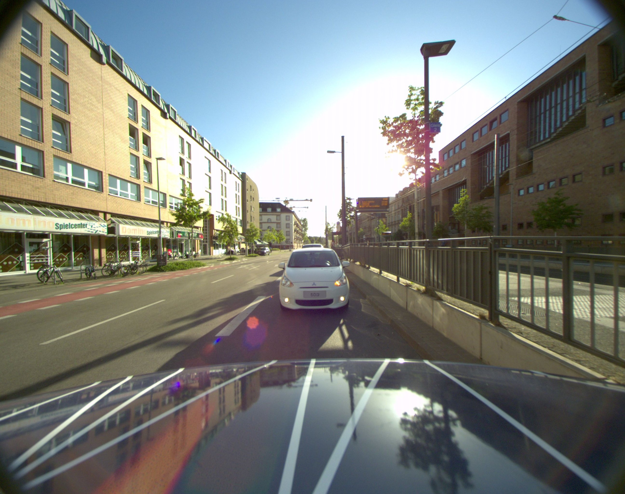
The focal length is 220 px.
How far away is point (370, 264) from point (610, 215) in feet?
98.3

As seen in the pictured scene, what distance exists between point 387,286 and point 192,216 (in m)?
18.9

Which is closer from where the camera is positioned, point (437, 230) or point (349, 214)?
point (349, 214)

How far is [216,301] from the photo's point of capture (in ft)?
23.0

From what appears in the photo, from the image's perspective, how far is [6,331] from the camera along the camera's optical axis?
4.98 meters

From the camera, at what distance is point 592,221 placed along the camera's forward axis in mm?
21260

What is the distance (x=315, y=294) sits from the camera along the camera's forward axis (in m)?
4.81

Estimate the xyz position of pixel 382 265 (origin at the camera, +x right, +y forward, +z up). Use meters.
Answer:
(2.02, 6.43, -0.48)

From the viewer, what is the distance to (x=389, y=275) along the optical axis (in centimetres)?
594

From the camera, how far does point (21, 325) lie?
5393 mm

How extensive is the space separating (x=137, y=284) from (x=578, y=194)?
38.5 meters

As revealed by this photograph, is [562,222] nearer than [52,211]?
No

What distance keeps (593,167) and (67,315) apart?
3822 cm

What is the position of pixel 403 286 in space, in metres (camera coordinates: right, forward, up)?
(2.03, 4.96, -0.83)

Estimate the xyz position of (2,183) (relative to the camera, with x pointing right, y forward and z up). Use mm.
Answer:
(-17432, 12279, 3682)

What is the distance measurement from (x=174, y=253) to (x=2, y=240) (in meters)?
15.2

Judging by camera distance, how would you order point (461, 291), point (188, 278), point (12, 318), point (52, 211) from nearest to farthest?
point (461, 291), point (12, 318), point (188, 278), point (52, 211)

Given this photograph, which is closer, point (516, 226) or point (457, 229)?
point (516, 226)

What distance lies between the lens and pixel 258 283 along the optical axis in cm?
1014

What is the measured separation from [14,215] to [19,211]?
2.60 feet

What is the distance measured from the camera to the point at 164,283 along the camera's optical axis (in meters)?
11.2

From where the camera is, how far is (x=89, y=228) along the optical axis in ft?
54.3

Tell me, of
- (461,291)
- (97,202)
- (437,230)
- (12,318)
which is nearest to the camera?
(461,291)
